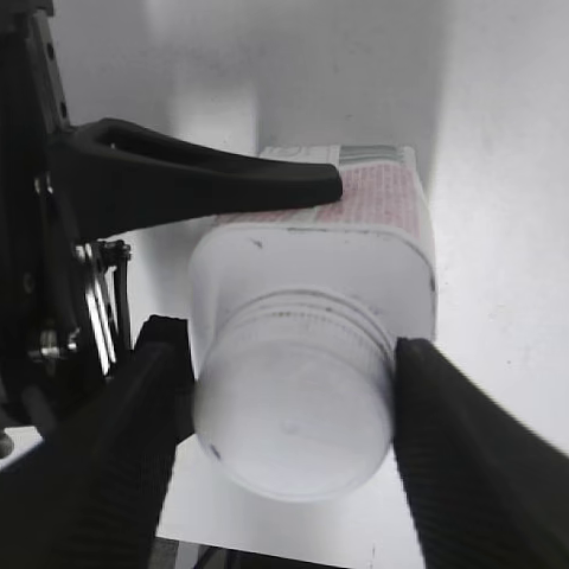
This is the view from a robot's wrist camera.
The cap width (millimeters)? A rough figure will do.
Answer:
33 mm
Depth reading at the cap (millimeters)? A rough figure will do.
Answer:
95 mm
